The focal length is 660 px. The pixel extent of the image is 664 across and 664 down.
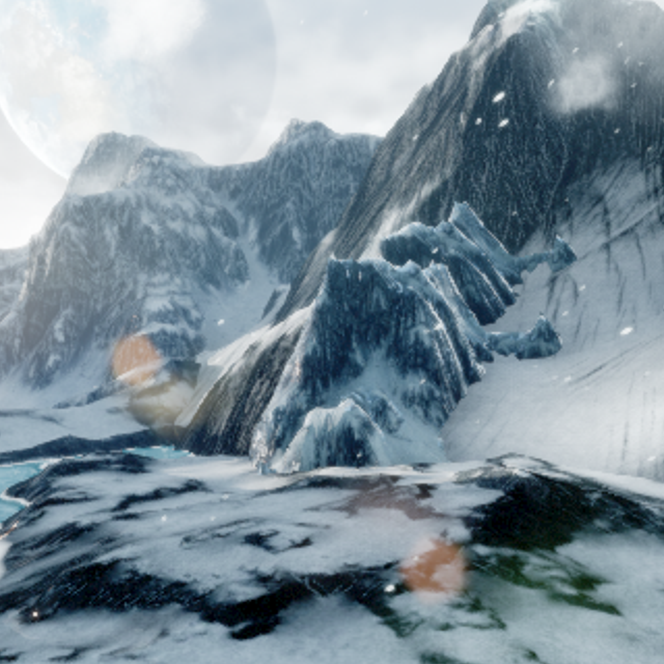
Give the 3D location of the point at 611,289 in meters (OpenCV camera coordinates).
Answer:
(11.75, -1.52, 30.56)

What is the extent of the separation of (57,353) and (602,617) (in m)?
59.7

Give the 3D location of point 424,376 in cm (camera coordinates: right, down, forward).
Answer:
(308, 166, 2331)

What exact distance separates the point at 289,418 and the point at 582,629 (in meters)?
16.3

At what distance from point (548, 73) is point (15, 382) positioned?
48459 mm

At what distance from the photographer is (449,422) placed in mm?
22139

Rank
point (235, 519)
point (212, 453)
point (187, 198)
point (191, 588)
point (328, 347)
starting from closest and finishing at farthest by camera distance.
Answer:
point (191, 588)
point (235, 519)
point (328, 347)
point (212, 453)
point (187, 198)

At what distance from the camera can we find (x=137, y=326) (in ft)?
185

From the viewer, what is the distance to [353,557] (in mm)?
9077

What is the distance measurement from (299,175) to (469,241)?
45741mm

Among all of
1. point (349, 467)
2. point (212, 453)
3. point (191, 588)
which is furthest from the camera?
point (212, 453)

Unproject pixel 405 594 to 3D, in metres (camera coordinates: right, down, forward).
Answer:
(0.92, 3.30, 8.03)

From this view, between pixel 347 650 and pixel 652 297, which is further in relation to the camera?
pixel 652 297

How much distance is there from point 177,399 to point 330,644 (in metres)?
37.7

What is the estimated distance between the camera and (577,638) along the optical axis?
280 inches

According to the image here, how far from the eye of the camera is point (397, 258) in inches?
1311

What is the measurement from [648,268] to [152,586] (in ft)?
92.7

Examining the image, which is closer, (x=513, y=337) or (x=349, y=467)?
(x=349, y=467)

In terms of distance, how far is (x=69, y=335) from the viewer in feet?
200

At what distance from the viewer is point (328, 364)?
24.3m

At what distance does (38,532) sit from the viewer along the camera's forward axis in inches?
548

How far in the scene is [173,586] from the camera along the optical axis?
8540mm

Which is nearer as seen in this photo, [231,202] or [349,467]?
[349,467]
